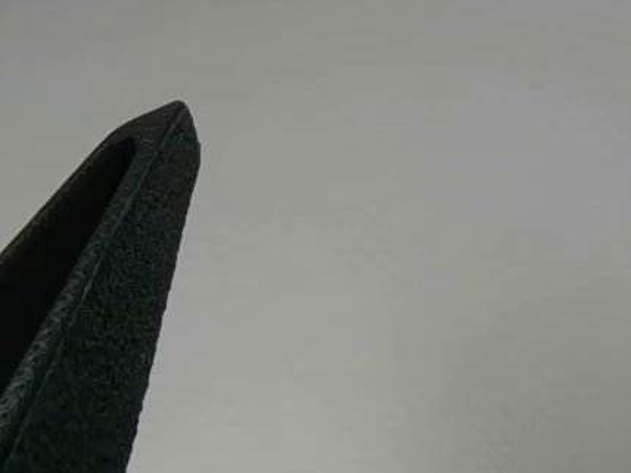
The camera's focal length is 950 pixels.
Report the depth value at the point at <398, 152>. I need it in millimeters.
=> Roughly 318 millimeters from the viewpoint.
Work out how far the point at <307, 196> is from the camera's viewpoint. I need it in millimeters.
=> Around 314 millimeters.
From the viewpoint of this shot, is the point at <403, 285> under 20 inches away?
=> yes
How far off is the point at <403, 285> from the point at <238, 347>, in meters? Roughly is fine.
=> I'd say 0.05 meters.
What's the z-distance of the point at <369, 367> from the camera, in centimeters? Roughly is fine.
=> Close to 26 centimeters.
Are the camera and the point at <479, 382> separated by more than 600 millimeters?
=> no
